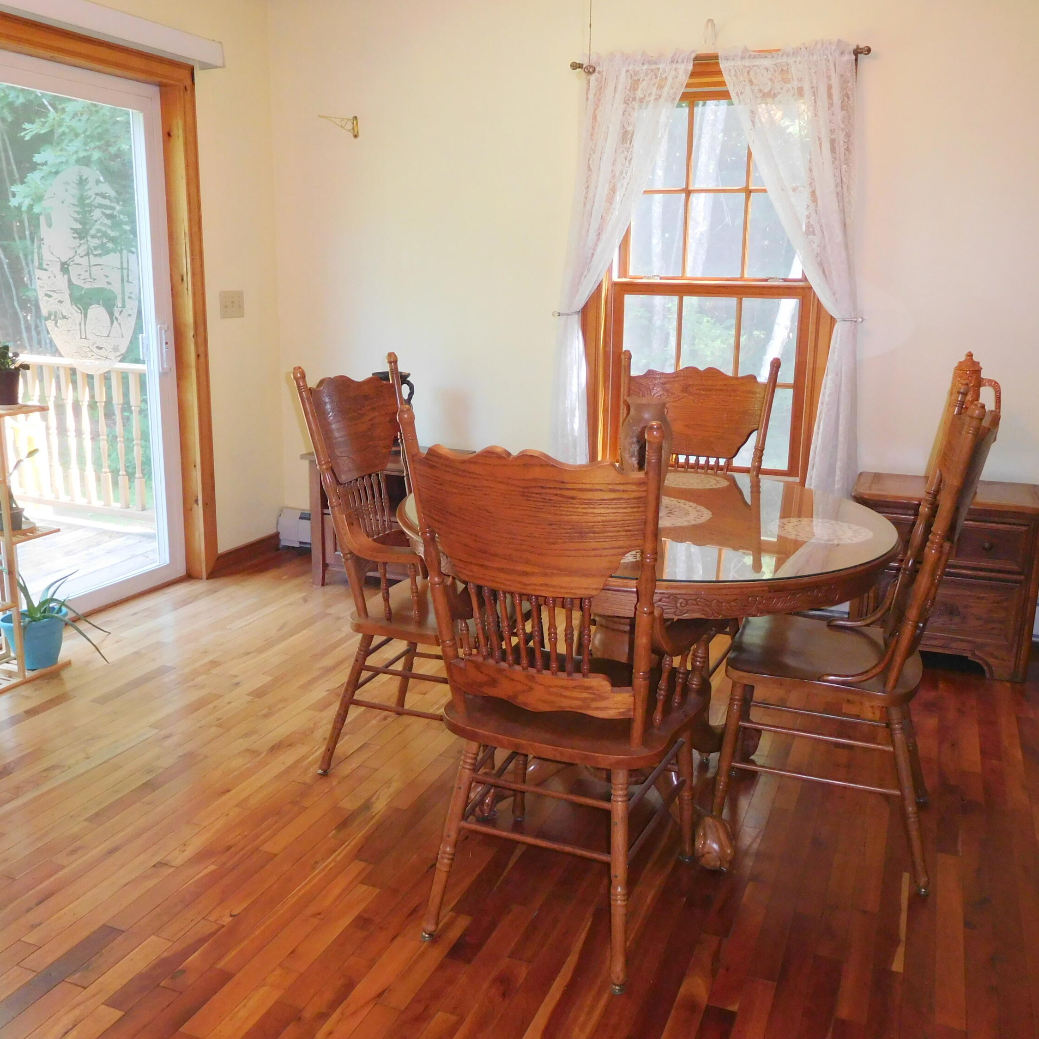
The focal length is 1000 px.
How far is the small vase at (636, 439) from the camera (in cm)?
245.2
